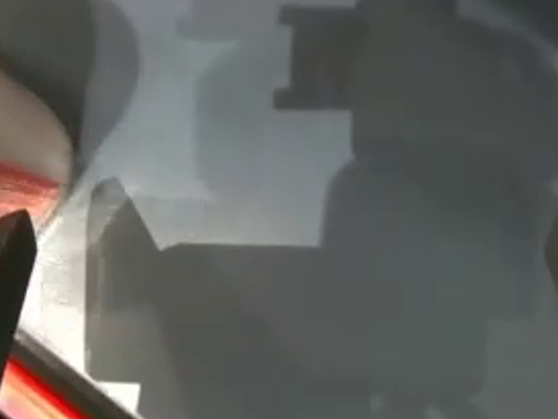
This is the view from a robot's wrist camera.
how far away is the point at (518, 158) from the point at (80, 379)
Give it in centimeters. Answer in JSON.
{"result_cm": 12.2}
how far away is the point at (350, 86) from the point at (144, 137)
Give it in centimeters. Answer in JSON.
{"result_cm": 5.3}
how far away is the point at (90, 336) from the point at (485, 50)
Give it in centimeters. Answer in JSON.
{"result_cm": 12.1}
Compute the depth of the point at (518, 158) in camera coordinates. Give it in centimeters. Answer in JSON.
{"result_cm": 16.6}
